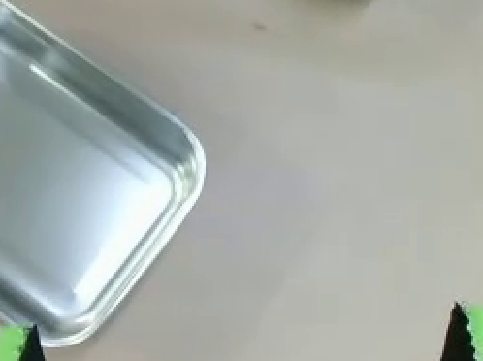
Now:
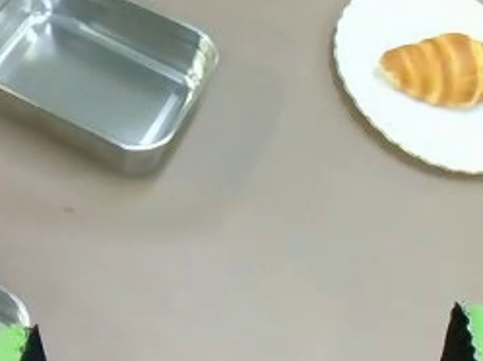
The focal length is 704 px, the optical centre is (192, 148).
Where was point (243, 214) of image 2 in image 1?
[469, 61]
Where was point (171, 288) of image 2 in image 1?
[377, 140]
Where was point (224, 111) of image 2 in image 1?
out of view
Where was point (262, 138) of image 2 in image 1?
out of view
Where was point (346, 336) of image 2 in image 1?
out of view
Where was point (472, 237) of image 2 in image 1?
out of view
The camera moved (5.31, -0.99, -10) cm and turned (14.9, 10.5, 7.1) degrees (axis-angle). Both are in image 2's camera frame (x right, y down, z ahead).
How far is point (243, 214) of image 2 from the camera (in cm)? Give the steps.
Match in image 1: (469, 61)
Lens distortion: too large to triangulate
Depth: about 54.0 cm
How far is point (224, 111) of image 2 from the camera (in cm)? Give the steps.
Match in image 1: out of view, so can't triangulate
Depth: about 58.8 cm
